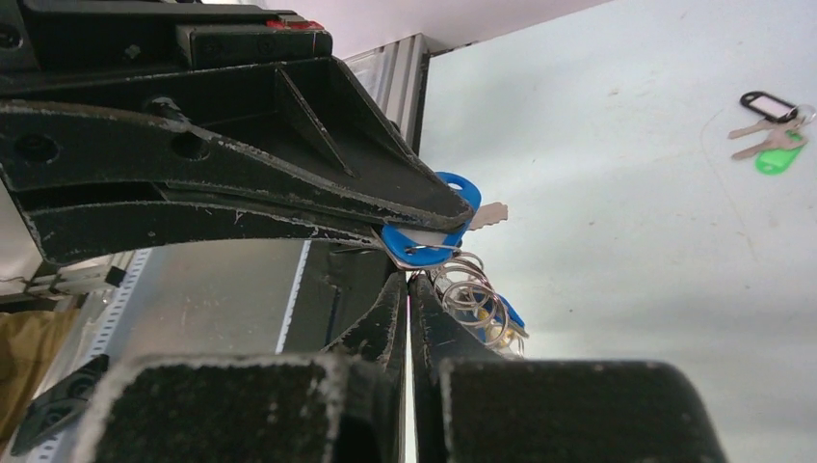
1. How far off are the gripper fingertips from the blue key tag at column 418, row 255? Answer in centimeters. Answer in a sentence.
The gap between the jaw tips and the blue key tag at column 418, row 255 is about 3.4 cm.
